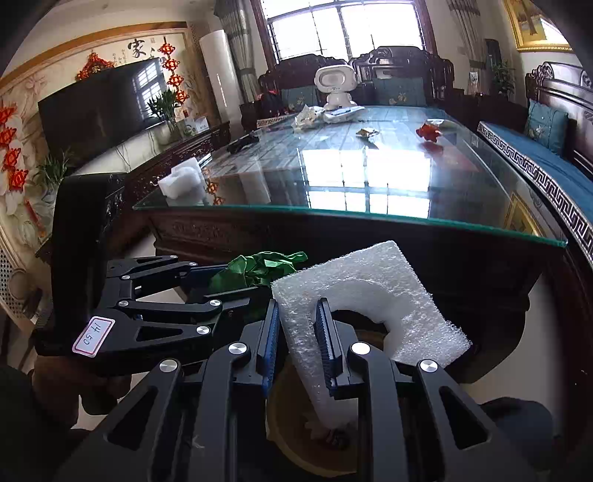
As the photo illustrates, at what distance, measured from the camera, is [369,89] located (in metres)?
1.783

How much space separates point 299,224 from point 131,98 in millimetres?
2510

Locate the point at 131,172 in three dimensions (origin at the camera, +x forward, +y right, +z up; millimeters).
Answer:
(1240, -1168, 544)

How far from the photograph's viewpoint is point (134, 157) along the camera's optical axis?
170.1 cm

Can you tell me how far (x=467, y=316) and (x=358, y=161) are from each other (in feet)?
1.162

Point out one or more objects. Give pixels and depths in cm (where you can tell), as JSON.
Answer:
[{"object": "TV", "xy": [100, 108]}, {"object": "glass-topped dark wood table", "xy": [371, 219]}, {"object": "black remote", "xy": [243, 143], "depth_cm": 68.4}, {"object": "small wrapper", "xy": [367, 132], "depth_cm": 51.5}, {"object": "white foam block", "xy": [182, 182], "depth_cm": 46.7}, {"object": "red crumpled scrap", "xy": [428, 132], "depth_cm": 44.3}]

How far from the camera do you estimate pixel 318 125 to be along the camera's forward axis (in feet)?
2.609

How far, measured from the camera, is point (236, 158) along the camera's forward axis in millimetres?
607

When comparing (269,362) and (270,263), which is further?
(270,263)

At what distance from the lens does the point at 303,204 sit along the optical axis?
320 millimetres

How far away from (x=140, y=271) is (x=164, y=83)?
9.063ft

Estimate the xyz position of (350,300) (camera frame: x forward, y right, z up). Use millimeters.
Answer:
(125, 31, -29)

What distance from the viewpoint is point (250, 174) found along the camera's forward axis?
470 mm

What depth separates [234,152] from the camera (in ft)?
2.201

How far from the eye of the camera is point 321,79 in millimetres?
1082

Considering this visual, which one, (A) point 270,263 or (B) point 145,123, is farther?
(B) point 145,123

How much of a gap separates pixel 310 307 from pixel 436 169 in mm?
370

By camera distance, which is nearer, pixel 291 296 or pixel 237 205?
pixel 291 296
